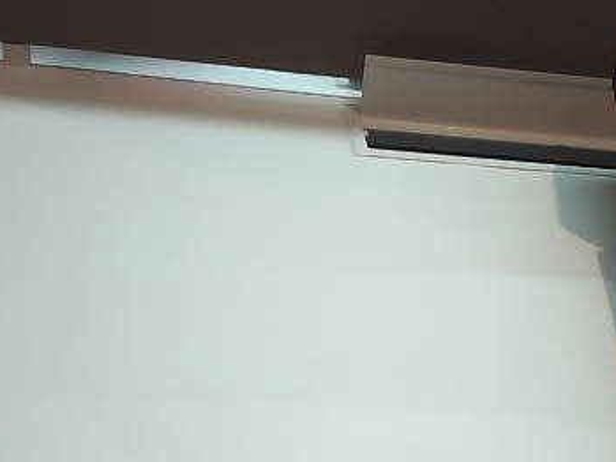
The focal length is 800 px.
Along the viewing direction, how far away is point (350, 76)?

Approximately 30.6 inches.

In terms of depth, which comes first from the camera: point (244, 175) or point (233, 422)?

Point (233, 422).

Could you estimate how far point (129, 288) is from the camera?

Approximately 17.6 inches.

